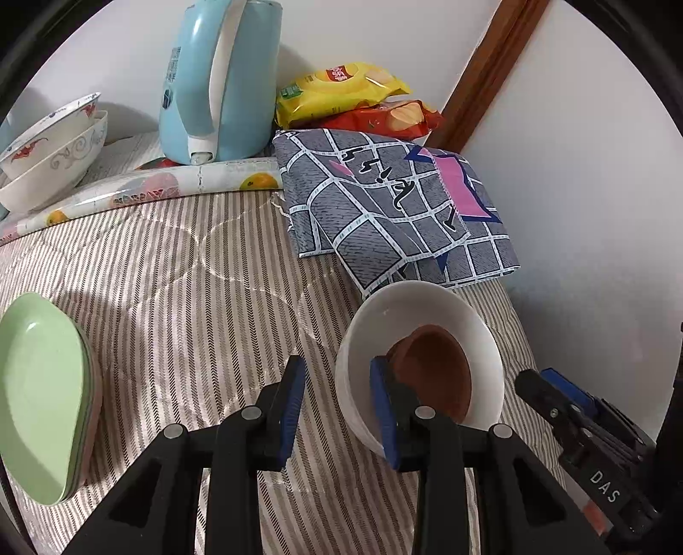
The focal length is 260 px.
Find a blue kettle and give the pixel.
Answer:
(218, 81)

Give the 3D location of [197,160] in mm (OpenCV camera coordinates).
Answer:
(-140, -136, 209)

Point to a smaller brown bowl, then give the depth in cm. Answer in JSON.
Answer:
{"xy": [436, 372], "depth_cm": 15.5}

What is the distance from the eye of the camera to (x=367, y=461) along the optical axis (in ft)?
0.51

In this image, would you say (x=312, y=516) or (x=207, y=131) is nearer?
(x=312, y=516)

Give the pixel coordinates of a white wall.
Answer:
(576, 213)

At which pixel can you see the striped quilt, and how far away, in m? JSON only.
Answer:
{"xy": [192, 277], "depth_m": 0.186}

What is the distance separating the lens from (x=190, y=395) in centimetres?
14.4

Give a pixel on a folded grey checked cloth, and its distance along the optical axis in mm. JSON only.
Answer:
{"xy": [384, 205], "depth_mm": 226}

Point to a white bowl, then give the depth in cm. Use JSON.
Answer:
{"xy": [427, 311], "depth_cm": 18.0}

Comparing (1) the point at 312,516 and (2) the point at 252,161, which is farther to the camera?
(2) the point at 252,161

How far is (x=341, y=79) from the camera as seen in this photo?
25.7 cm

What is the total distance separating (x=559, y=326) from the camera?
31.0 cm

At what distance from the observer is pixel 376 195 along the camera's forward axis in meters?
0.23

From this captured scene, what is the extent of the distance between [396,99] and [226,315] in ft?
1.04

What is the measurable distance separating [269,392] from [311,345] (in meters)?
0.10

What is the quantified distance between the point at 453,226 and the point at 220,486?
0.958 ft

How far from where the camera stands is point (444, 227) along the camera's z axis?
0.836ft

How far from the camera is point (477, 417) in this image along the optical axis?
0.15 m

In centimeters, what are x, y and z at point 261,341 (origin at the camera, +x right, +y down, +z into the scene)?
(-5.4, 3.2, 18.0)

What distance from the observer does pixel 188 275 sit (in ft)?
0.61

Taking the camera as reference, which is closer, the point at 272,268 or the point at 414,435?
the point at 414,435

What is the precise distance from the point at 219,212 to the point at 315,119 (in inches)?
6.99
